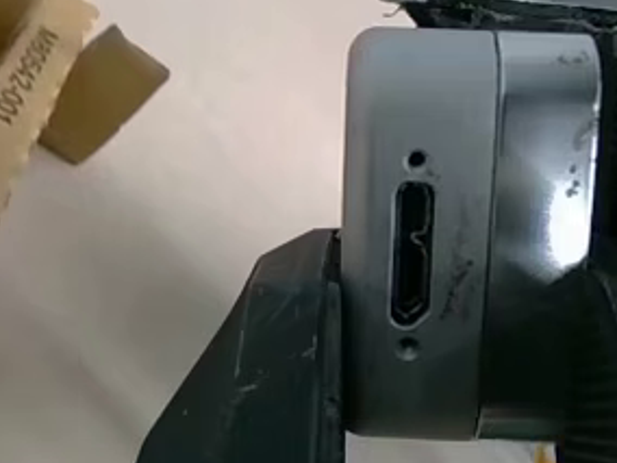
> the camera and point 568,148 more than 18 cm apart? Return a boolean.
False
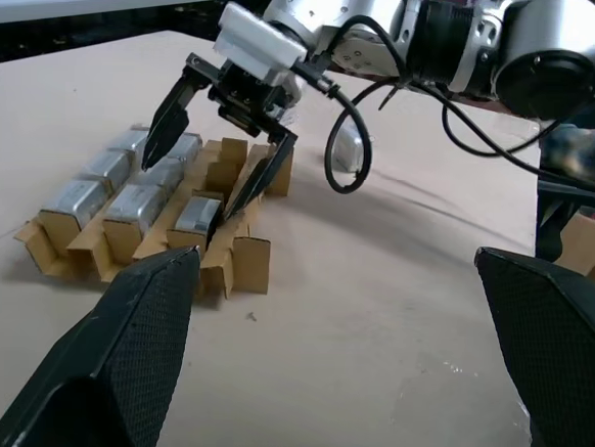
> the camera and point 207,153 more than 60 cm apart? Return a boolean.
False
